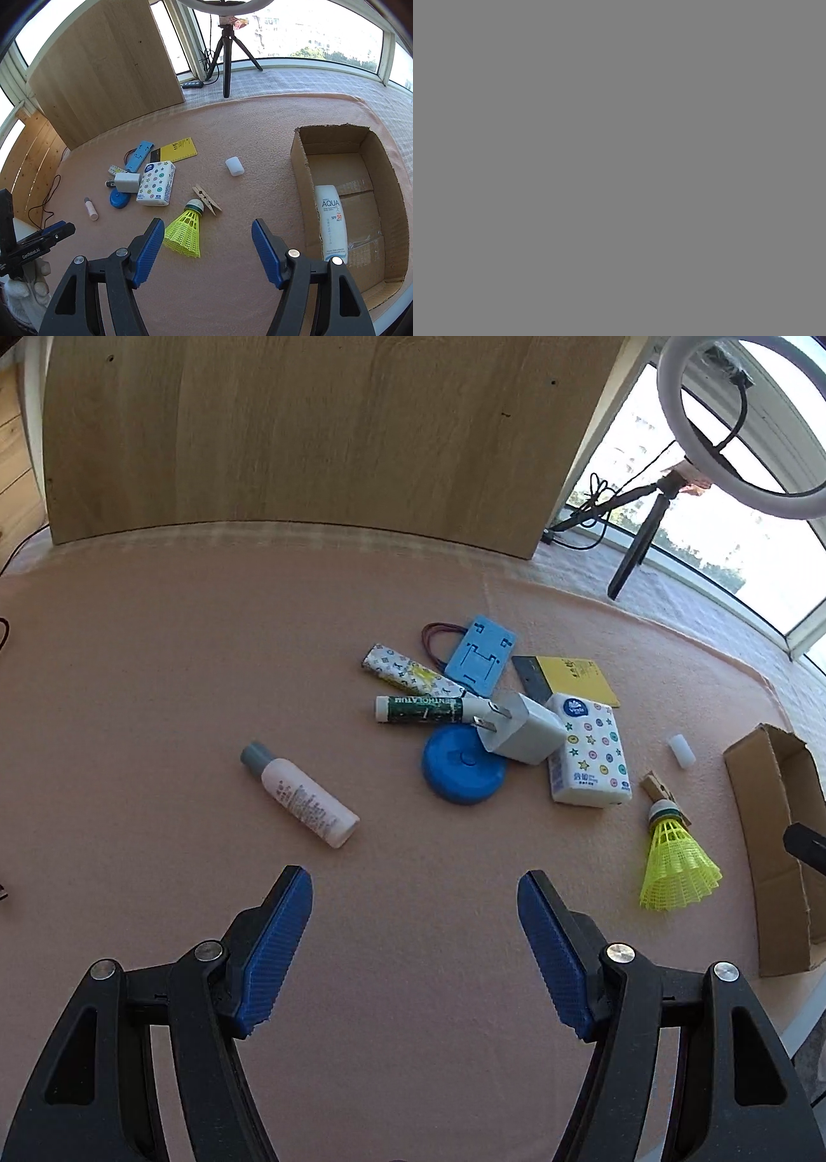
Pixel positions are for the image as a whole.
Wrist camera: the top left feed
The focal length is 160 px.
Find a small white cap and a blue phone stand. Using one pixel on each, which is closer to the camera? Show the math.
Small white cap: pixel (234, 167), depth ~ 24.5 cm
Blue phone stand: pixel (139, 155), depth ~ 32.2 cm
Depths: 24.5 < 32.2
Closer to the camera: small white cap
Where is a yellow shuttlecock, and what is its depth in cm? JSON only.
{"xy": [186, 230], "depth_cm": 18.7}
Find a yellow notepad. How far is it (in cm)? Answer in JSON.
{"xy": [178, 151], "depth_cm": 30.4}
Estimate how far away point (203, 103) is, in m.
0.37
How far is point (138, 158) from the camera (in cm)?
32.0
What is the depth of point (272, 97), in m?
0.32
